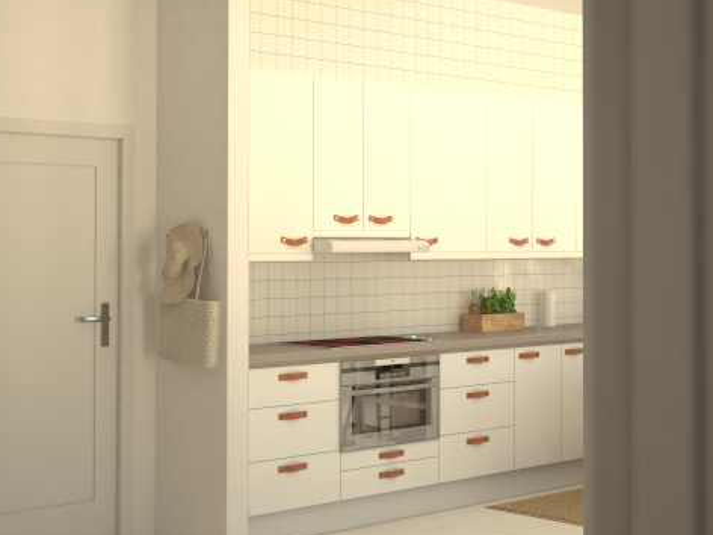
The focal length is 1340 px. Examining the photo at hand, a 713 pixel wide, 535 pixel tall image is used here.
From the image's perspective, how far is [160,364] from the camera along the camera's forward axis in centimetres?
671

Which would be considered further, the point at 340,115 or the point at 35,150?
the point at 340,115

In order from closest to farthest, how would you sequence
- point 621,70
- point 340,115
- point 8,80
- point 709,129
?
point 709,129 → point 621,70 → point 8,80 → point 340,115

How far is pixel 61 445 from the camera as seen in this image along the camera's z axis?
6.47 m

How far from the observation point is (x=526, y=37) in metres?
8.00

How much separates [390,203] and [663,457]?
6.09 metres

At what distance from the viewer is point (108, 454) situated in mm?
6623

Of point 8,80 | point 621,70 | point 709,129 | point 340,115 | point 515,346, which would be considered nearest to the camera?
point 709,129

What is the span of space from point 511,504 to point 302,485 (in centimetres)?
141

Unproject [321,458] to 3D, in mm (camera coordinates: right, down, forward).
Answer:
(-171, 945, 6721)

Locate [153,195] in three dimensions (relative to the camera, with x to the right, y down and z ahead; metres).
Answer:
(-1.00, -0.36, 6.73)

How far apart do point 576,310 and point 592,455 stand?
7569 millimetres

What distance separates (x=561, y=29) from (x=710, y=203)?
7.24 meters

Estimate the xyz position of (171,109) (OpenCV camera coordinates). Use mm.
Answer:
(-900, -774, 6624)

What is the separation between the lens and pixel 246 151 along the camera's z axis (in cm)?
634

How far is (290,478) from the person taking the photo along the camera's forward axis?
21.7 feet

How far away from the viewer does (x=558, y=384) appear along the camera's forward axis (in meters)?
7.87

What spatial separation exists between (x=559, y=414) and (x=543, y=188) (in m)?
1.37

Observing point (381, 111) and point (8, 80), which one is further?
point (381, 111)

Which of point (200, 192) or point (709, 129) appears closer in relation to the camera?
point (709, 129)

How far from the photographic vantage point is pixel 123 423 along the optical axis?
663 cm

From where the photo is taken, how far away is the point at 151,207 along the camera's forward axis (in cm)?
672

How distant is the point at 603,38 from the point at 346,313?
6.24 meters
